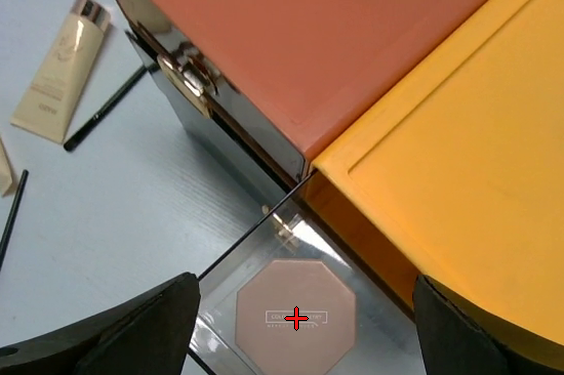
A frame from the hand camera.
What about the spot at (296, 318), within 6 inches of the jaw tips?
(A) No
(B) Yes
B

